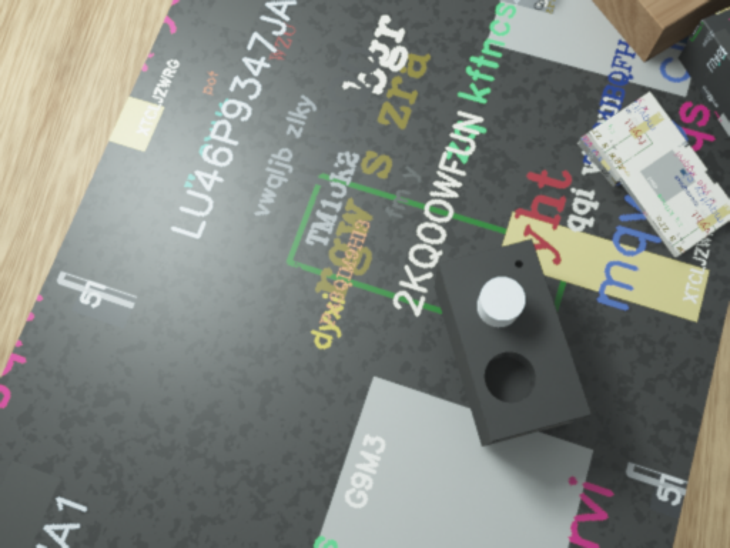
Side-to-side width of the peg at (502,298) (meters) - 0.02 metres
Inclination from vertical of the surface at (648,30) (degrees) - 0 degrees
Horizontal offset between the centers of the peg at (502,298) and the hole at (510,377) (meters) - 0.04 metres
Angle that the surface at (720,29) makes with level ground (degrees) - 1 degree
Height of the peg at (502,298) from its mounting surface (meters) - 0.02 metres
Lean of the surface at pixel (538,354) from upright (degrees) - 89 degrees
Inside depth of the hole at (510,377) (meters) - 0.02 metres
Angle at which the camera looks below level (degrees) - 74 degrees
